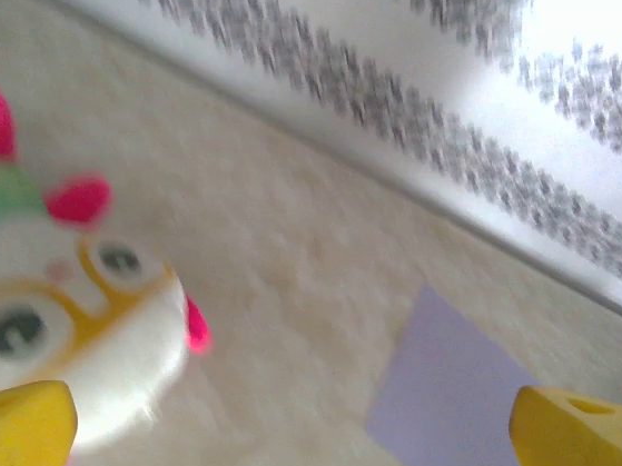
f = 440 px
- Estimate the distance from the camera to point (96, 102). Report lengths in cm. Roughly is fine.
- 38 centimeters
- What is the depth value of point (322, 395)? Report lengths in cm. Roughly is fine.
- 32 centimeters
- Range to point (252, 360)? Report lengths in cm. Roughly is fine.
- 31 centimeters
- I want to know how far point (510, 407) is from the camera. Report lengths in cm. Roughly is fine.
- 43 centimeters
- Point (152, 19) vs point (386, 176), which is nearer the lens?
- point (152, 19)
- distance camera point (470, 180)
Report lengths in cm. Roughly is fine.
- 57 centimeters
